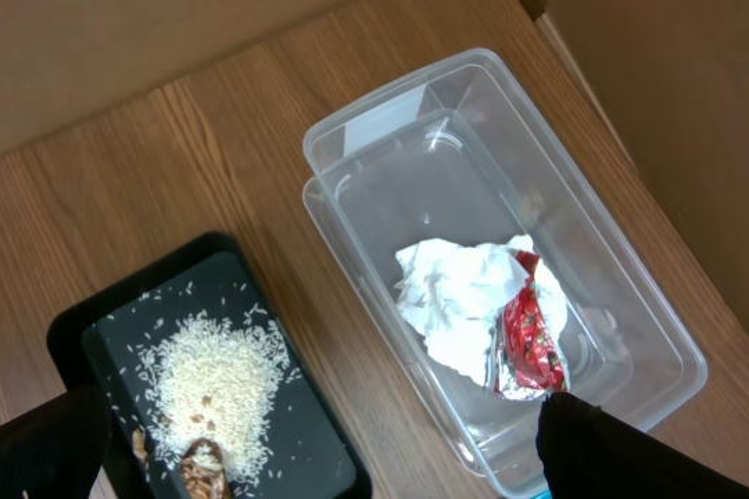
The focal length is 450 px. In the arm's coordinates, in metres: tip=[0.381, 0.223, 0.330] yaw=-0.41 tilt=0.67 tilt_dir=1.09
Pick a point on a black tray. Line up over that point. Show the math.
Black tray: pixel (303, 415)
Where the gripper would land: (305, 361)
Gap right in the picture ≈ -0.002 m
Gap up in the picture ≈ -0.048 m
Picture right, in the arm's axes = (cos(yaw), sin(yaw)) = (cos(-0.41), sin(-0.41)) = (0.917, -0.399)
Picture up, in the arm's axes = (-sin(yaw), cos(yaw)) = (0.399, 0.917)
Move = gap right × picture right + gap up × picture up = -0.002 × (0.917, -0.399) + (-0.048) × (0.399, 0.917) = (-0.021, -0.043) m
New position = tip + move = (0.381, 0.223) + (-0.021, -0.043) = (0.360, 0.180) m
Distance to move = √((-0.021)² + (-0.043)²) = 0.048 m
Lined up before moving (within 0.02 m)? 0.048 ≥ 0.02, so no
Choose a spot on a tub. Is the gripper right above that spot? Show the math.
Tub: pixel (437, 194)
Where the gripper would land: (305, 361)
Gap right in the picture ≈ 0.131 m
Gap up in the picture ≈ 0.167 m
Picture right, in the arm's axes = (cos(yaw), sin(yaw)) = (cos(-0.41), sin(-0.41)) = (0.917, -0.399)
Picture up, in the arm's axes = (-sin(yaw), cos(yaw)) = (0.399, 0.917)
Move = gap right × picture right + gap up × picture up = 0.131 × (0.917, -0.399) + 0.167 × (0.399, 0.917) = (0.187, 0.101) m
New position = tip + move = (0.381, 0.223) + (0.187, 0.101) = (0.568, 0.324) m
Distance to move = √(0.187² + 0.101²) = 0.213 m
Lined up (within 0.02 m)? 0.213 ≥ 0.02, so no
